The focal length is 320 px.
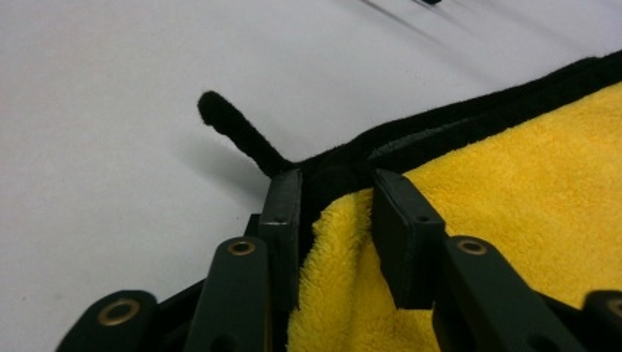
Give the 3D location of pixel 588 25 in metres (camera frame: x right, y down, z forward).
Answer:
(0.168, -0.091, 0.192)

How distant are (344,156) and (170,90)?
80 millimetres

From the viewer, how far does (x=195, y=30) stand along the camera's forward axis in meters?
0.150

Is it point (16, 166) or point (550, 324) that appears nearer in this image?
point (550, 324)

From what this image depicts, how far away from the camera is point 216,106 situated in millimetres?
127

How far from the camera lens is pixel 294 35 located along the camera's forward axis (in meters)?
0.156

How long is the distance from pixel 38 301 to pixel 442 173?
134 mm

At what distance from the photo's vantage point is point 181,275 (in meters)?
0.103

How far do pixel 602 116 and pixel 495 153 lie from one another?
0.069m

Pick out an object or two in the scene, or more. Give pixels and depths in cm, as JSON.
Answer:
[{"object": "yellow cloth", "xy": [514, 213], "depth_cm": 10.8}]

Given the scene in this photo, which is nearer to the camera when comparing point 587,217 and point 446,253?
point 446,253

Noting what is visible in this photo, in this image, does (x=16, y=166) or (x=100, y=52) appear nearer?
(x=16, y=166)

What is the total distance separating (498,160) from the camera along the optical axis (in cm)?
12.3

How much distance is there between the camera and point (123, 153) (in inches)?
4.66

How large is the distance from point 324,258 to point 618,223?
0.113 m

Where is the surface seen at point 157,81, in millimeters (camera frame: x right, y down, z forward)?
(-65, -40, 134)

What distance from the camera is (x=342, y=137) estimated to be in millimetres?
134

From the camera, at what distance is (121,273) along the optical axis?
0.330ft
